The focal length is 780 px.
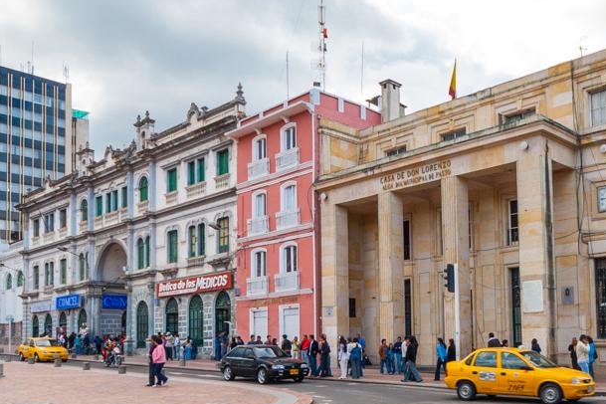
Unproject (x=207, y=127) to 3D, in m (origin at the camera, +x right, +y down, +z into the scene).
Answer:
(-5.31, -4.12, 43.14)

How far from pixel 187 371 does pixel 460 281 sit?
12.7 metres

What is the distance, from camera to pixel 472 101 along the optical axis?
1275 inches

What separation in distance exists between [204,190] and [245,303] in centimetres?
765

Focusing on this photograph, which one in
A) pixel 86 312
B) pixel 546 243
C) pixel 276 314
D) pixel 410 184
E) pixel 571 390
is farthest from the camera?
pixel 86 312

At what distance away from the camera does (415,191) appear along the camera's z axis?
107ft

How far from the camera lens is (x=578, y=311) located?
27.4 metres

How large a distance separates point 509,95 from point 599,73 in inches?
147

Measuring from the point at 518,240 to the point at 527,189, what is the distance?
2541mm

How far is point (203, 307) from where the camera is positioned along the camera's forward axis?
4339 cm

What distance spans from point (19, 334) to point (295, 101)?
128ft

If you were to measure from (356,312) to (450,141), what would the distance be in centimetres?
1022

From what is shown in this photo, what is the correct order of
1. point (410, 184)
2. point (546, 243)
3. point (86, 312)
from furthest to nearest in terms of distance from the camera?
1. point (86, 312)
2. point (410, 184)
3. point (546, 243)

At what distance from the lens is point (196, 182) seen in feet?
146

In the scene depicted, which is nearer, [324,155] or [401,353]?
[401,353]

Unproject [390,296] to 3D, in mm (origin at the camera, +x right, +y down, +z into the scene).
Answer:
(3590, 3862, 31904)

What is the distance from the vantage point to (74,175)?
57093 mm

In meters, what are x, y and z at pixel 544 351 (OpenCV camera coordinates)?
(7.98, 4.94, 25.72)

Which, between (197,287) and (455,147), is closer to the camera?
(455,147)

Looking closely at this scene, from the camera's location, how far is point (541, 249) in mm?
26423

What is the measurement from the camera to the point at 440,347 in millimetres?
26091

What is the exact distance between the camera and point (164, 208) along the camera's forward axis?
46749mm

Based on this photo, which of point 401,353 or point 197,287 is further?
point 197,287
